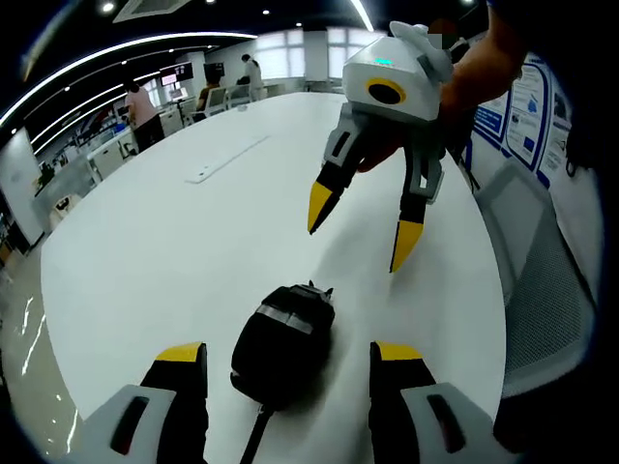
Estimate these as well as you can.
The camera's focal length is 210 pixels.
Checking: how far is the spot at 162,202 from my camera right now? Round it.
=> It's 34 cm away.
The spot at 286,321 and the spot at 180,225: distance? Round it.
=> I'd say 27 cm.
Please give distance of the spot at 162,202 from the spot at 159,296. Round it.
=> Close to 23 cm.
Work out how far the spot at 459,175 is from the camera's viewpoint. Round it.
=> About 41 cm.
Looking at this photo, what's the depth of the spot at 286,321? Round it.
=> 11 cm, roughly.
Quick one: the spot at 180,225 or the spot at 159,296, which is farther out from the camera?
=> The spot at 180,225 is more distant.
